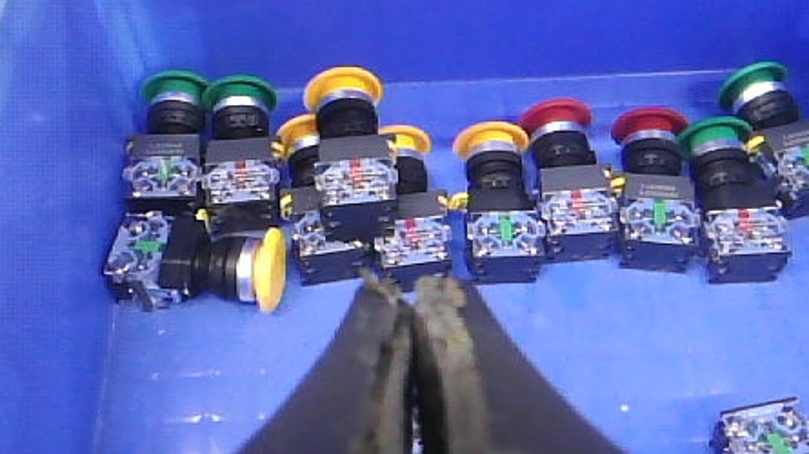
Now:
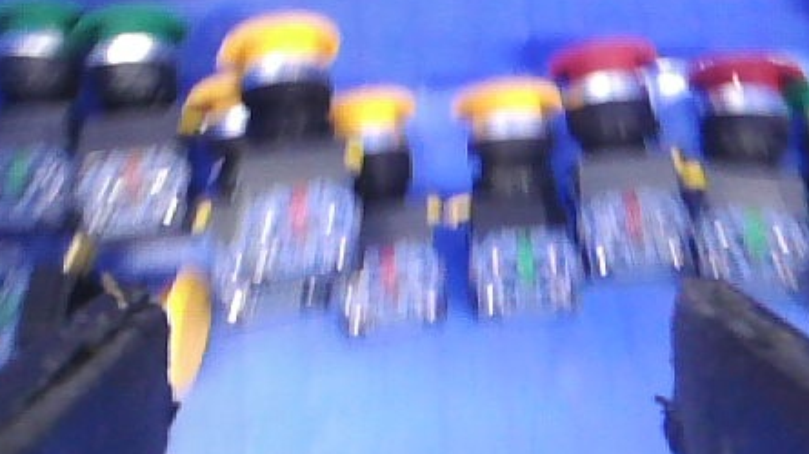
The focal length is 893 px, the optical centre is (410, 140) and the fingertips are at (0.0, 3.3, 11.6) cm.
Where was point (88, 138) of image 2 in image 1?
[212, 152]
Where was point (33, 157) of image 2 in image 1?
[176, 160]
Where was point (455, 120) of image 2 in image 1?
[456, 156]
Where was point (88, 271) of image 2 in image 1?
[208, 231]
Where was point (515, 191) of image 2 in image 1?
[498, 185]
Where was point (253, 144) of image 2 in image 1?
[325, 138]
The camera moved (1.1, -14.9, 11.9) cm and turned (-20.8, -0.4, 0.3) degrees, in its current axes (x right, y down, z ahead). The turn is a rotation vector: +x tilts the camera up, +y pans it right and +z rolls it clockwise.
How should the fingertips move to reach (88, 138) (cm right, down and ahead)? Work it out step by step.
In image 1: (212, 152)
Lens distortion: small
Without the rotation = (212, 152) rotated by (20.8, 0.4, -0.3) degrees = (205, -184)
Shift in y = -184 − 138 = -322 px
Pixels from centre = -184 − 140 = -324 px
Depth = (focal length × move down − pixels from centre × move ahead) / shift = (893 × (-14.9) − (-324) × 11.9) / (-322) = (-13305.7 − (-3855.6)) / (-322) = -9450.1 / (-322) = 29.3 cm
Right of the camera = (x − centre x) × depth / focal length = (88 − 410) × 29.3 / 893 = -10.6 cm
Down from the camera = (y − centre y) × depth / focal length = (138 − 140) × 29.3 / 893 = -0.1 cm
Offset = (right, down, depth) − fingertips = (-10.6, -0.1, 29.3) − (0.0, 3.3, 11.6) = (-10.6, -3.4, 17.7) cm
Between the fingers? no
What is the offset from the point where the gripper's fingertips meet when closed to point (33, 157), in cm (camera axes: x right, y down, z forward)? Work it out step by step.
In image 1: (176, 160)
Lens distortion: small
Without the rotation = (176, 160) rotated by (20.8, 0.4, -0.3) degrees = (168, -175)
Shift in y = -175 − 157 = -332 px
Pixels from centre = -175 − 140 = -315 px
Depth = (focal length × move down − pixels from centre × move ahead) / shift = (893 × (-14.9) − (-315) × 11.9) / (-332) = (-13305.7 − (-3748.5)) / (-332) = -9557.2 / (-332) = 28.8 cm
Right of the camera ≈ -12.0 cm
Down from the camera ≈ 0.5 cm
Offset = (right, down, depth) − fingertips = (-12.0, 0.5, 28.8) − (0.0, 3.3, 11.6) = (-12.0, -2.8, 17.2) cm
Between the fingers? no
